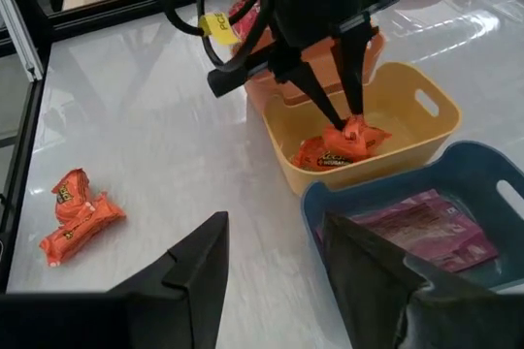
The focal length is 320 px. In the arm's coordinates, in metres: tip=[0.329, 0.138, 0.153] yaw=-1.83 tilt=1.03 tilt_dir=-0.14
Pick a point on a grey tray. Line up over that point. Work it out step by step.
Grey tray: pixel (485, 174)
Where the gripper would land: (304, 327)
Error right in the image ≈ 0.149 m
Error up in the image ≈ 0.095 m
Image right, in the arm's axes = (cos(yaw), sin(yaw)) = (cos(-1.83), sin(-1.83)) = (-0.256, -0.967)
Image up, in the arm's axes = (-sin(yaw), cos(yaw)) = (0.967, -0.256)
Move = error right · image right + error up · image up = 0.149 · (-0.256, -0.967) + 0.095 · (0.967, -0.256) = (0.054, -0.168) m
New position = tip + move = (0.329, 0.138) + (0.054, -0.168) = (0.383, -0.030) m
Length of the move = √(0.054² + (-0.168)²) = 0.176 m
Lined up before moving (within 0.02 m)? 0.176 ≥ 0.02, so no
